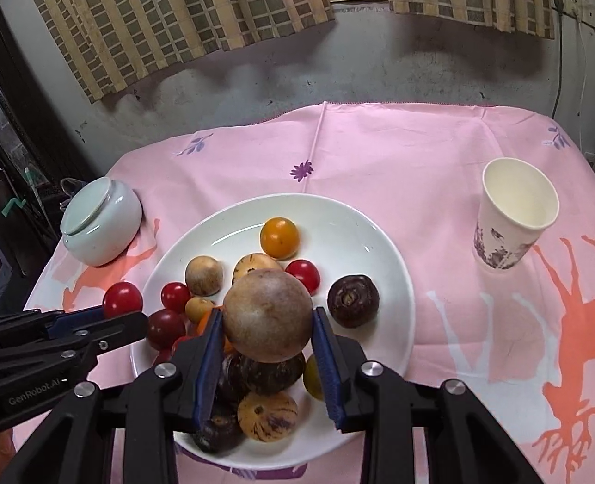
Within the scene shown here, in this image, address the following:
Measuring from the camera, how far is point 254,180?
35.6cm

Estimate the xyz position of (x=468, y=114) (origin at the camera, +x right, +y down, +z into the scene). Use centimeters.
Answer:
(26.0, -18.7, 33.8)

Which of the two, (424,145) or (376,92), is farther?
(376,92)

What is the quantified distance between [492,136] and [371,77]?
567 millimetres

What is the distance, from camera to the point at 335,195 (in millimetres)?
310

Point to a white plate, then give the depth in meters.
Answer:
(370, 238), 0.247 meters

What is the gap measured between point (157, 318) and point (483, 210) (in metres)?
0.29

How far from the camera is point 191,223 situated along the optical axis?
13.62 inches

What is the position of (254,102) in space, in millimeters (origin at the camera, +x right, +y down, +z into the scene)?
(-139, -472, 876)

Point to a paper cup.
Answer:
(514,214)

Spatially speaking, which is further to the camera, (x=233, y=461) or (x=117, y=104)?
(x=117, y=104)

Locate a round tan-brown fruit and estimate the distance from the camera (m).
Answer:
(266, 314), 0.110 m

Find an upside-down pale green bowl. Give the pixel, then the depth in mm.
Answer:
(100, 220), 312 mm

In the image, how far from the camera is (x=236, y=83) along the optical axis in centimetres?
82.1

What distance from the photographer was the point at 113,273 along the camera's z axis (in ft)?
1.10

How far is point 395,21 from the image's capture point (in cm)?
57.1

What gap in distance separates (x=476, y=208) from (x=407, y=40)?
0.65 m

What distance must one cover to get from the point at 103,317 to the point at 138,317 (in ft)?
0.11

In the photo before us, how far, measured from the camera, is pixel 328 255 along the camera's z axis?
10.58 inches

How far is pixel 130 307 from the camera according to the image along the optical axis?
0.15 meters
